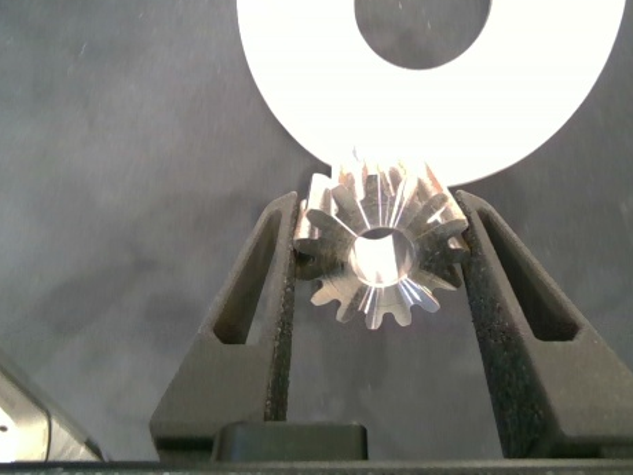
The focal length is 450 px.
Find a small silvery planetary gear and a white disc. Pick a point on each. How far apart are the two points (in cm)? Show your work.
Small silvery planetary gear: at (372, 262), depth ≈ 11.5 cm
White disc: at (467, 114), depth ≈ 16.6 cm
Difference across the image ≈ 6.5 cm
Depth difference = 16.6 − 11.5 = 5.1 cm
Distance = √(difference across the image² + depth difference²) = √(6.5² + 5.1²) = 8.3 cm
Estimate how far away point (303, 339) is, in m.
0.213
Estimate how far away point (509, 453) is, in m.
0.082
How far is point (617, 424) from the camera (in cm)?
6.3
